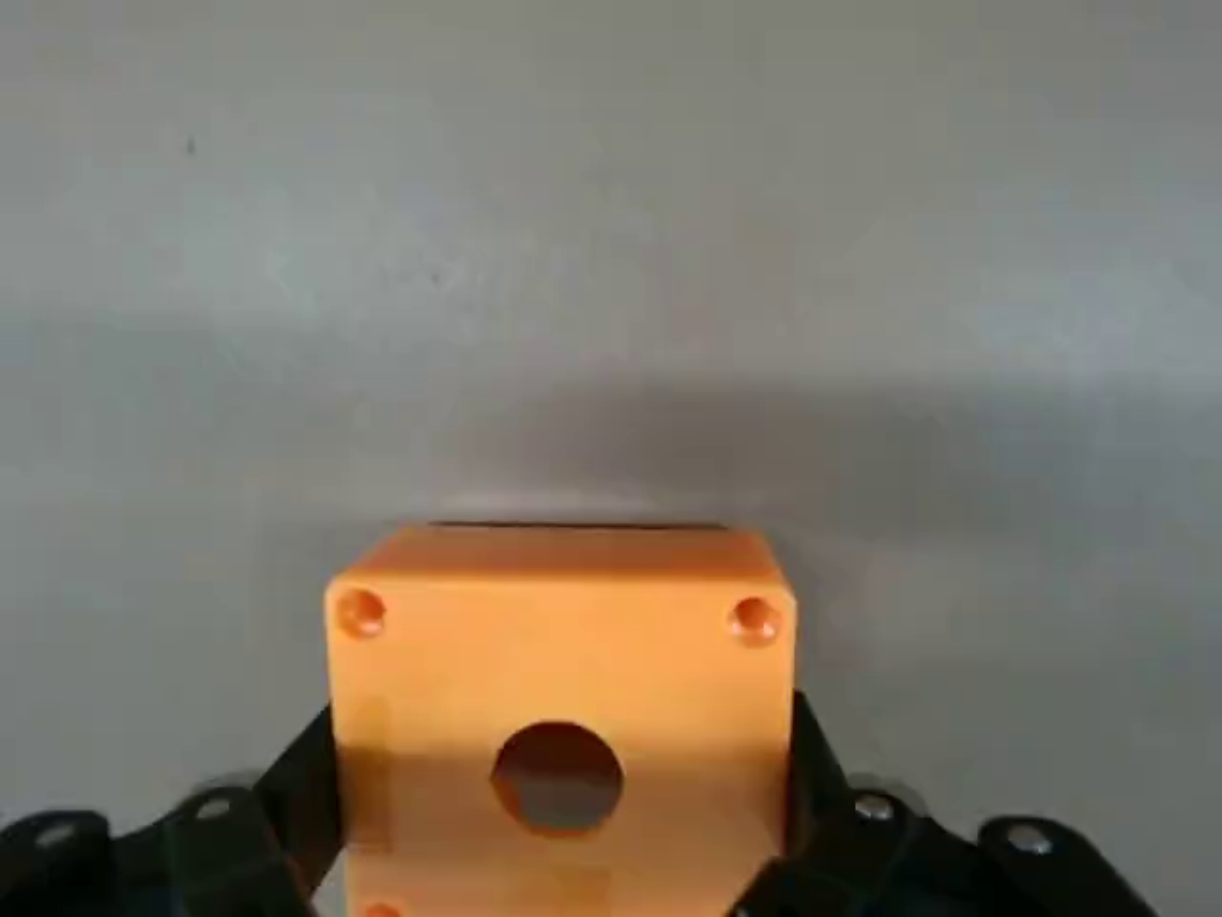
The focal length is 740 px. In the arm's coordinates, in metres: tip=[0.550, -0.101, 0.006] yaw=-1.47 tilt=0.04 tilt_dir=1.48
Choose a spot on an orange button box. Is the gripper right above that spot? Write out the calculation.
Orange button box: pixel (562, 711)
Where the gripper would land: (575, 709)
Offset right in the image ~ 0.002 m
Offset up in the image ~ 0.016 m
Image right, in the arm's axes = (cos(yaw), sin(yaw)) = (cos(-1.47), sin(-1.47)) = (0.101, -0.995)
Image up, in the arm's axes = (-sin(yaw), cos(yaw)) = (0.995, 0.101)
Move = offset right * image right + offset up * image up = 0.002 * (0.101, -0.995) + 0.016 * (0.995, 0.101) = (0.016, 0.000) m
Target = tip + move = (0.550, -0.101) + (0.016, 0.000) = (0.566, -0.101) m
Distance to move = sqrt(0.016**2 + 0.000**2) = 0.016 m
Lined up (within 0.02 m)? 0.016 < 0.02, so yes
